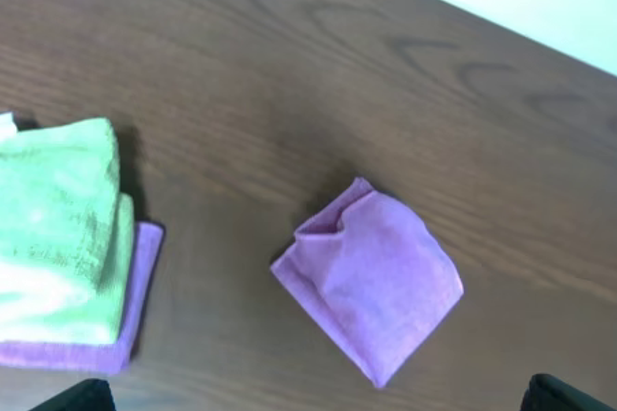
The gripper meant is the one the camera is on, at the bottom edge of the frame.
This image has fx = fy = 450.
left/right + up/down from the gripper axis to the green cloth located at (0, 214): Left 19.1 cm; down 3.3 cm.
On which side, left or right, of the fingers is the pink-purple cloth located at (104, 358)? Left.
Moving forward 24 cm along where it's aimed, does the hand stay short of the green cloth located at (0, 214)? No.
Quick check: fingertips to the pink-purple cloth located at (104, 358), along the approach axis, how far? 17.8 cm.
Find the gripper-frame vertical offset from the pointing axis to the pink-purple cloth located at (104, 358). Down 14.5 cm.
